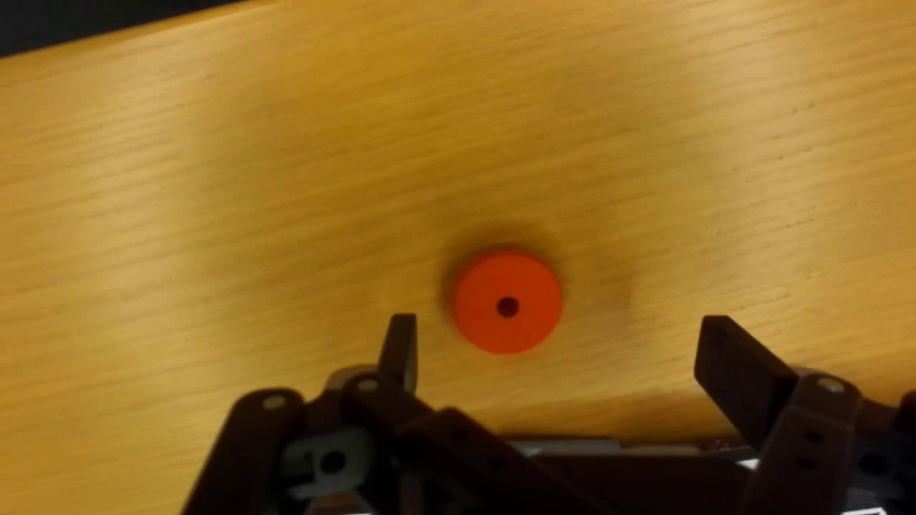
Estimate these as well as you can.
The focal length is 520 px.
Question: Would the orange disc at (507, 297) make it through a 1.4 centimetres-wide passage? (Y/N)
Answer: N

